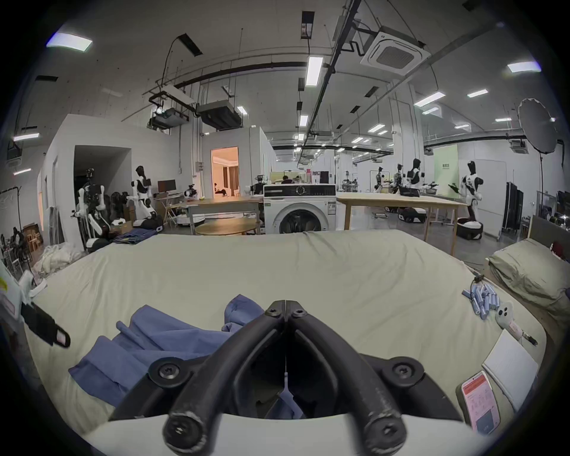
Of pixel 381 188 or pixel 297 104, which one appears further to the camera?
pixel 297 104

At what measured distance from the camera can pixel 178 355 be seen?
204mm

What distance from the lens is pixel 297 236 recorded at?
35.02 inches

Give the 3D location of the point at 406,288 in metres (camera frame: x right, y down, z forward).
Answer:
(0.347, 0.171, 0.381)

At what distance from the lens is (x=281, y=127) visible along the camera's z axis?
781.0 cm

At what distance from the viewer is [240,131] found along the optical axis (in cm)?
556.6

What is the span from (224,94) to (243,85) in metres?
1.252

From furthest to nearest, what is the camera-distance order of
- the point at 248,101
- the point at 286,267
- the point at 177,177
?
the point at 248,101 → the point at 177,177 → the point at 286,267

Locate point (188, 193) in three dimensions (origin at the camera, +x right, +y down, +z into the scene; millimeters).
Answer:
(-2143, -768, 3300)

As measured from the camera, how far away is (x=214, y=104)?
394.0 centimetres

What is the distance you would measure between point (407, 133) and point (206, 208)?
6922 millimetres

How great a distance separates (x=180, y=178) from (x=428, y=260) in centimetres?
669.8

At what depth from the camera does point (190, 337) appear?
0.244m

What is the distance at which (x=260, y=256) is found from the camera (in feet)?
2.147

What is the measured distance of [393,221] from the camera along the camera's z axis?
3454 mm

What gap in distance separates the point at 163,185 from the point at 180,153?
5.253ft

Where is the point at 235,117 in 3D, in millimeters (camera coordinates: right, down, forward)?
(-1726, -3861, 4901)

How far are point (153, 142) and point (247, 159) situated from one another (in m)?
3.433

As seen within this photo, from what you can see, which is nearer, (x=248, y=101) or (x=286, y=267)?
(x=286, y=267)

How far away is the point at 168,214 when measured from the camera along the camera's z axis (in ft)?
12.618

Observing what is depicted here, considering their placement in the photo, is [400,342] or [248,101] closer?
[400,342]

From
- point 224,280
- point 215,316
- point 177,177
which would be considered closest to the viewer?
point 215,316

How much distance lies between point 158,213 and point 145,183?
1.332 m
